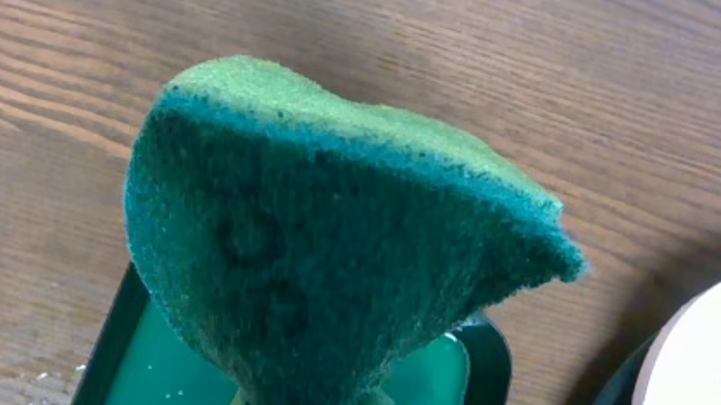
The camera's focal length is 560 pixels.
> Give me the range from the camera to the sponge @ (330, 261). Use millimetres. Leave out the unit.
73
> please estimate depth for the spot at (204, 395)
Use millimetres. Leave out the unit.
272
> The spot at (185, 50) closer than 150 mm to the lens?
No.
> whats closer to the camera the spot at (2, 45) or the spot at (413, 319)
spot at (413, 319)
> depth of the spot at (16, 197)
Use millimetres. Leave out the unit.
285
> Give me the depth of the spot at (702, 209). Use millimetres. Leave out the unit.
379
